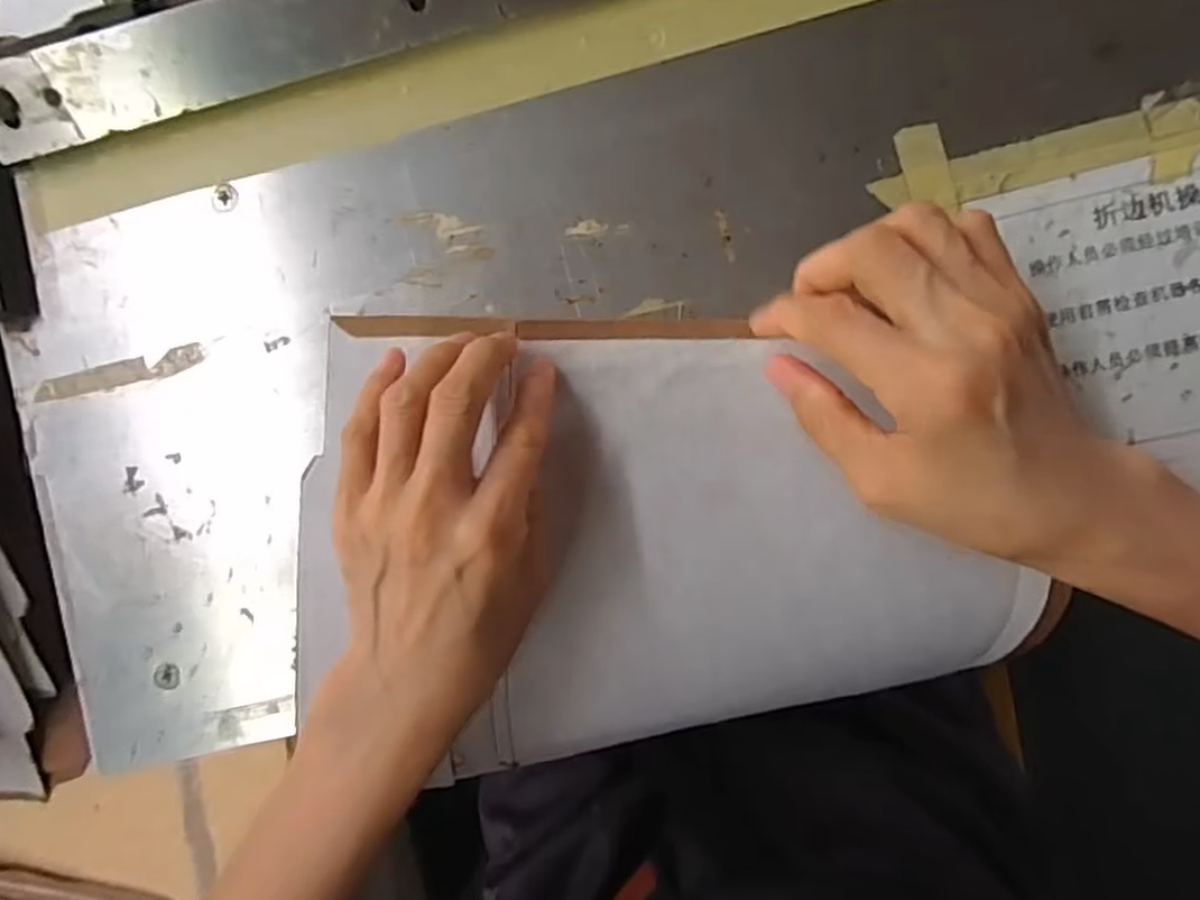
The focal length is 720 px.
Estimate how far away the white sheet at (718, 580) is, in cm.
30.6
